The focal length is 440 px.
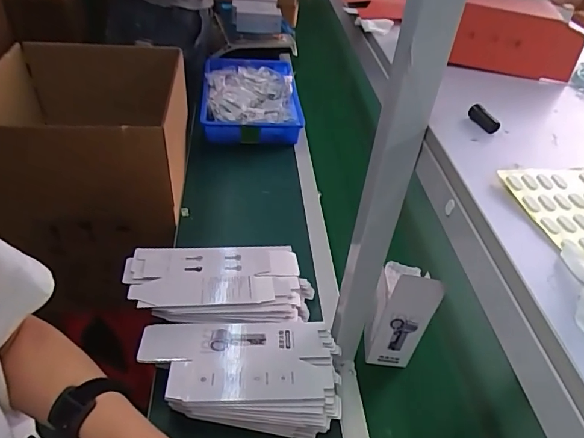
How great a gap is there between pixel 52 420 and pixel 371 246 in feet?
1.95

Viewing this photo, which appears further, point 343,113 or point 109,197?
point 343,113

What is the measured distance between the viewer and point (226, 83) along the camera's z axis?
1.40 meters

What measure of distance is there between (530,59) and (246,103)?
0.89 meters

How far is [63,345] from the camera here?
0.43 m

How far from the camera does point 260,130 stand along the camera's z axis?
1212mm

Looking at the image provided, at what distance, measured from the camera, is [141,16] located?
56.75 inches

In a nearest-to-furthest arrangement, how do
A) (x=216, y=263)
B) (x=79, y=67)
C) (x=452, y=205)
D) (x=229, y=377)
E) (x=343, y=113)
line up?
(x=452, y=205) < (x=229, y=377) < (x=216, y=263) < (x=79, y=67) < (x=343, y=113)

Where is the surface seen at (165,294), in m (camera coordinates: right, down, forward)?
(-0.213, 0.127, 0.739)

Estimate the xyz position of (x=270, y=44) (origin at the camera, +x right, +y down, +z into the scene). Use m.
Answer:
(-0.082, -0.648, 1.635)

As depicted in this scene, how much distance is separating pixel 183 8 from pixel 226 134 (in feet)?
1.55

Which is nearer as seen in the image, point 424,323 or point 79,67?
point 424,323

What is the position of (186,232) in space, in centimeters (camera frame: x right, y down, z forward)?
(-24.1, 3.1, 101.1)

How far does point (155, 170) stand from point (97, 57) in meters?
0.42

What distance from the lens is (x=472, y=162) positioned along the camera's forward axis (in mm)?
418

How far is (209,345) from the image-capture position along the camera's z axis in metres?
0.69

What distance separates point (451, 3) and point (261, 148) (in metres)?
0.89

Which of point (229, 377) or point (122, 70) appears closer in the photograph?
point (229, 377)

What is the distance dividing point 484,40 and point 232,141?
78.8 centimetres

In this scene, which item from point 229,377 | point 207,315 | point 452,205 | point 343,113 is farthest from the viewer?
point 343,113

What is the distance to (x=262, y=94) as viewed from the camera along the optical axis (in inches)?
53.79

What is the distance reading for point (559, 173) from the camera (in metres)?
0.41

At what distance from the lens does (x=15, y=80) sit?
111.0 centimetres
